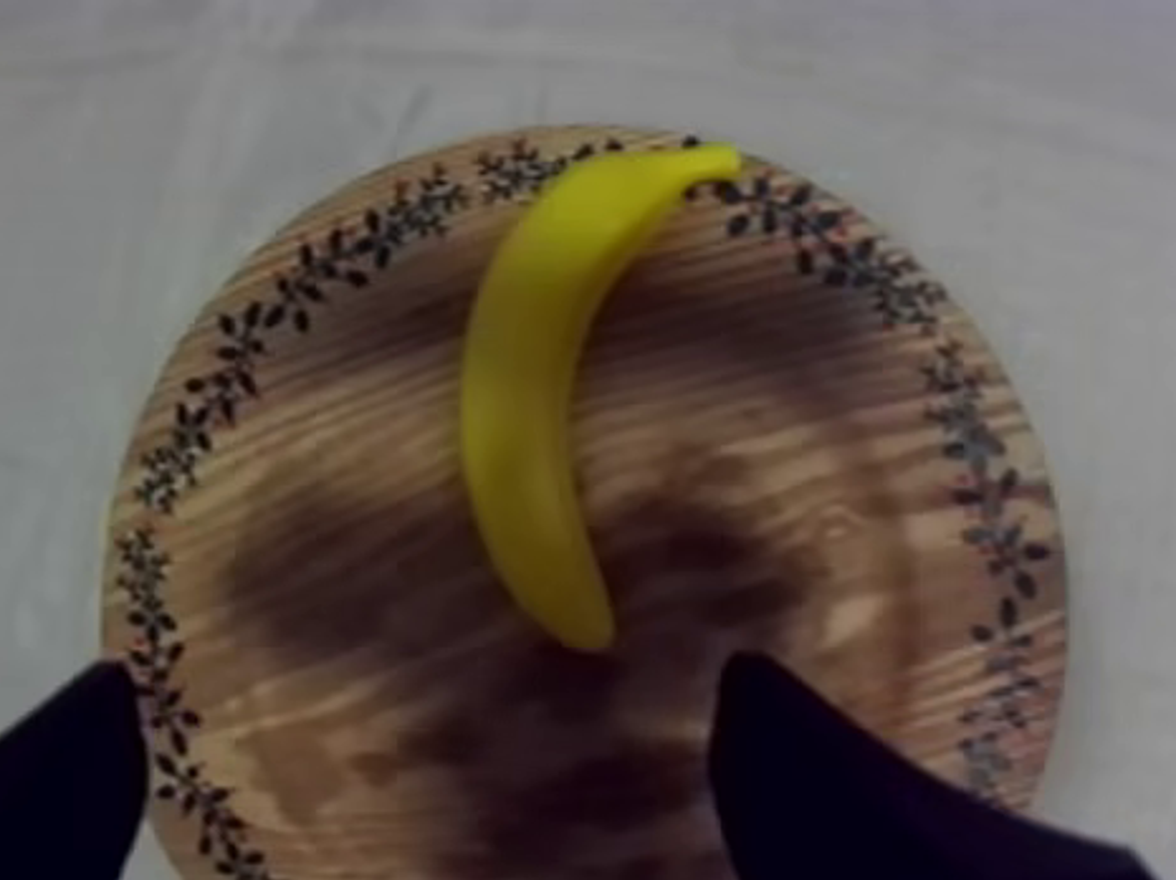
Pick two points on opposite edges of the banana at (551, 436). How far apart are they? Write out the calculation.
Real size ≈ 12.7 cm
Edges: (510, 592), (628, 154)
Apparent size = √((628 - 510)² + (592 - 154)²) = 454 px
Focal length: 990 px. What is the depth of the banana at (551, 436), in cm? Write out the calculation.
Depth = focal length · real size / apparent size = 990 · 12.7 / 454 = 27.7 cm
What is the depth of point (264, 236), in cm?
31.9
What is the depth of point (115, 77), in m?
0.338
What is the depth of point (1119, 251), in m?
0.255
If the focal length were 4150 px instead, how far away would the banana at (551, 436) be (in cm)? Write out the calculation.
Depth = focal length · real size / apparent size = 4150 · 12.7 / 454 = 116.1 cm
